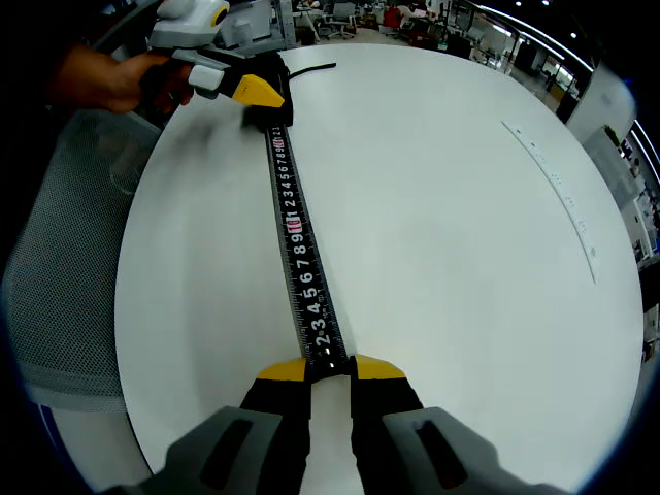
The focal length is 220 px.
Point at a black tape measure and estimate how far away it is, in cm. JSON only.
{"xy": [320, 335], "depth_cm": 11.3}
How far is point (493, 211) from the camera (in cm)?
16.2
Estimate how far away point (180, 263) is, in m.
0.152
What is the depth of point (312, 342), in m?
0.111
